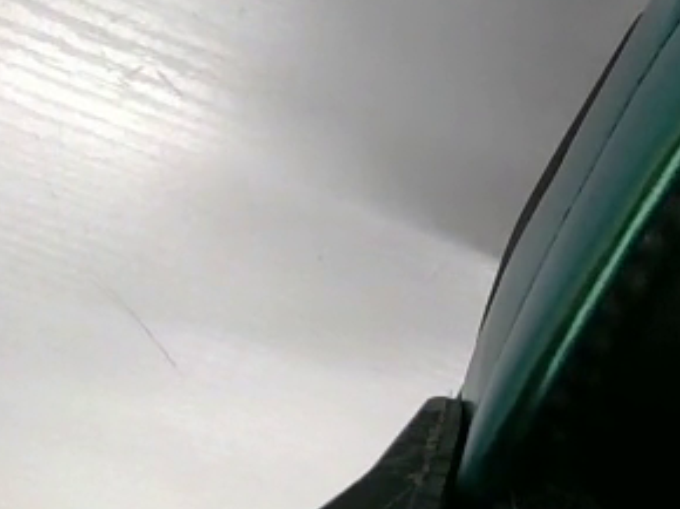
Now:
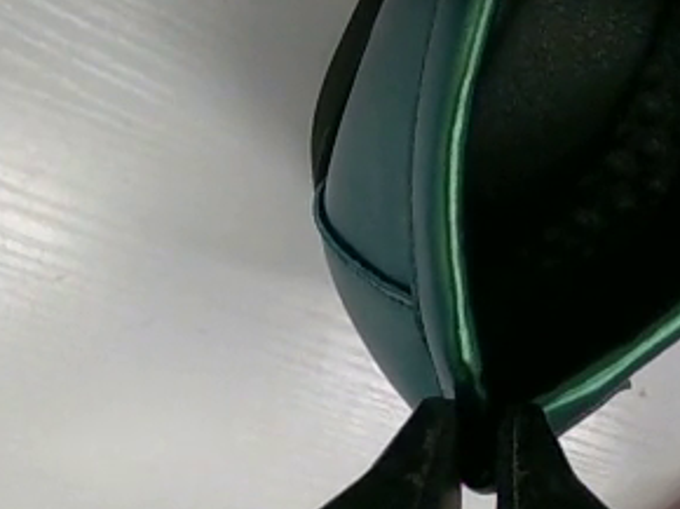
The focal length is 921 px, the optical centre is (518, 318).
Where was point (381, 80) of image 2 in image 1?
moved
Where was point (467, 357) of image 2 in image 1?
moved
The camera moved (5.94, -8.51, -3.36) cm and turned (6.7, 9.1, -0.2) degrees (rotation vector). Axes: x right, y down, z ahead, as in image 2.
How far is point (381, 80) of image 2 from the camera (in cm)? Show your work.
Same point in image 1: it moved, so can't triangulate
Depth ≈ 15.2 cm
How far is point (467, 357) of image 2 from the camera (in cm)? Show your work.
Same point in image 1: it moved, so can't triangulate
Depth ≈ 13.9 cm
